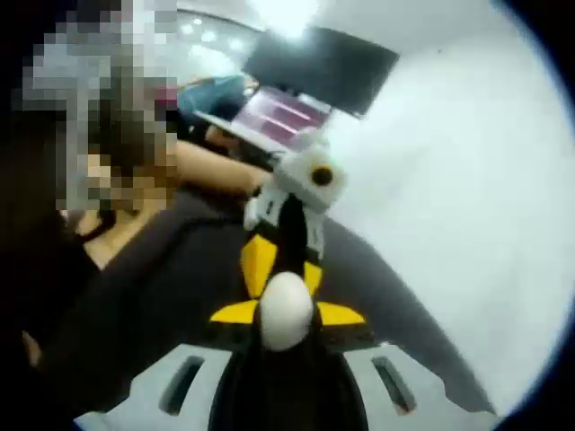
line length the surface at (322, 118) to the dark screen at (323, 67) (inches):
9
the dark screen at (323, 67) depth estimate (inches):
22
the surface at (420, 86) distance to camera (inches):
31
